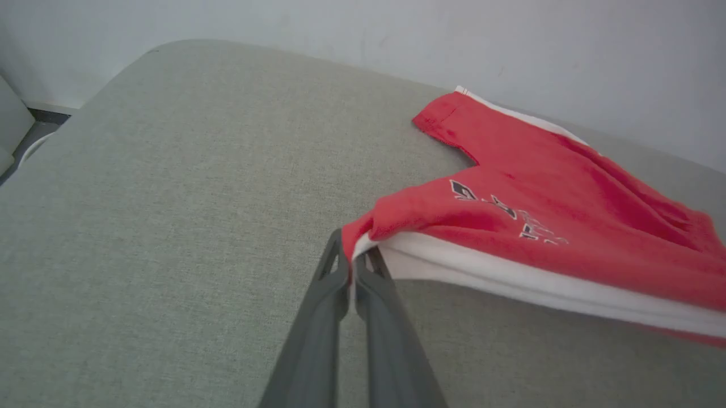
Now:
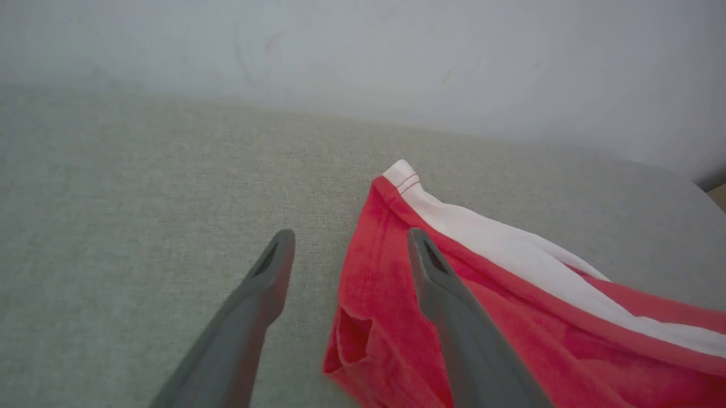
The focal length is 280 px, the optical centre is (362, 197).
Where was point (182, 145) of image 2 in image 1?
[340, 71]
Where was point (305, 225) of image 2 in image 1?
[404, 106]
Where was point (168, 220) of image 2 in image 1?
[340, 93]
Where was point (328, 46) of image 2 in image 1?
[416, 35]
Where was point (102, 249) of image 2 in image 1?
[314, 97]
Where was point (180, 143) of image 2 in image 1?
[338, 70]
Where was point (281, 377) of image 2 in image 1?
[395, 146]
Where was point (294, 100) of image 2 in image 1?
[387, 74]
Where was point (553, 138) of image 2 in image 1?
[595, 119]
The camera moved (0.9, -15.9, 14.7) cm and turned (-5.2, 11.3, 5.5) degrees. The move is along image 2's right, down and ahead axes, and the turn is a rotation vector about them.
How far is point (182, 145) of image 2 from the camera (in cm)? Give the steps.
Match in image 1: (340, 71)
Lens distortion: small
Corrected for the turn = (340, 71) rotated by (5.2, -11.3, -5.5) degrees = (266, 39)
Disparity in y = 39 - 145 = -106 px
Pixels from centre = 39 - 197 = -158 px
Depth = (focal length * move down - pixels from centre * move ahead) / disparity = (280 * (-15.9) - (-158) * 14.7) / (-106) = (-4452 - (-2322.6)) / (-106) = -2129.4 / (-106) = 20.1 cm
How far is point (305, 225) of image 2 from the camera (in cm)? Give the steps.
Match in image 1: (404, 106)
Lens distortion: small
Corrected for the turn = (404, 106) rotated by (5.2, -11.3, -5.5) degrees = (339, 77)
Disparity in y = 77 - 225 = -148 px
Pixels from centre = 77 - 197 = -120 px
Depth = (focal length * move down - pixels from centre * move ahead) / disparity = (280 * (-15.9) - (-120) * 14.7) / (-148) = (-4452 - (-1764)) / (-148) = -2688 / (-148) = 18.2 cm
